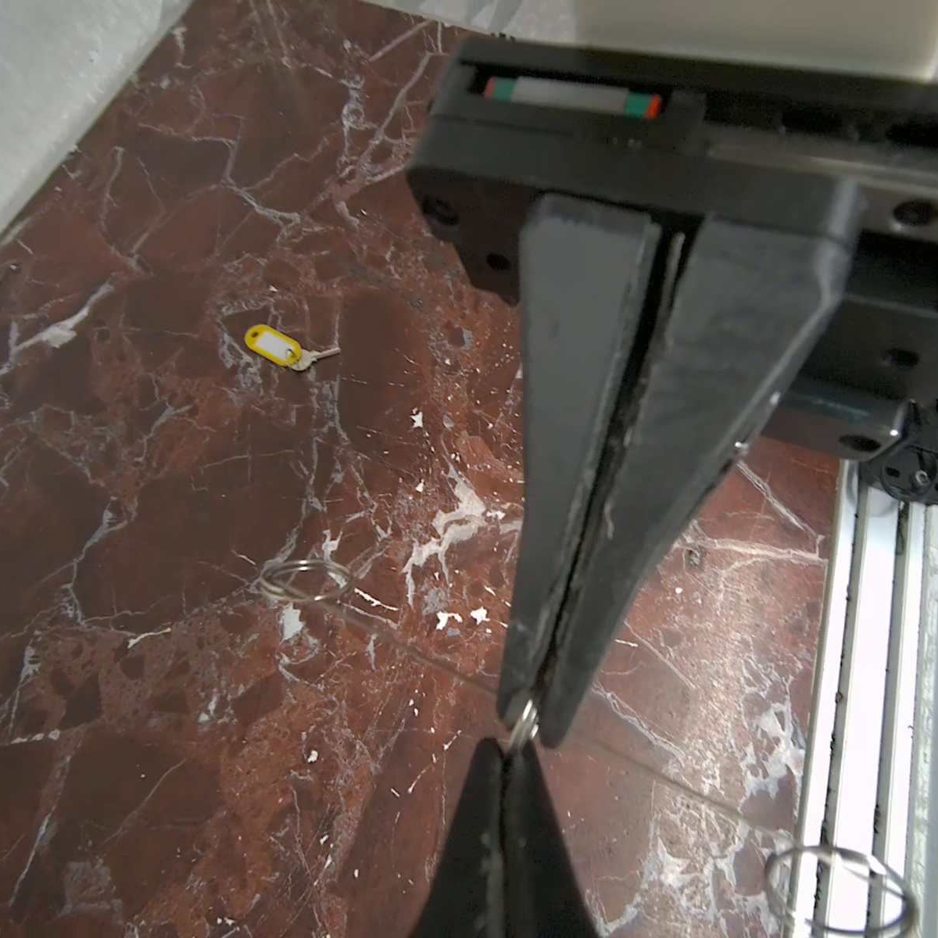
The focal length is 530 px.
gripper advance to level with the aluminium rail located at (884, 649): 20 cm
left or right the aluminium rail located at (884, 649): right
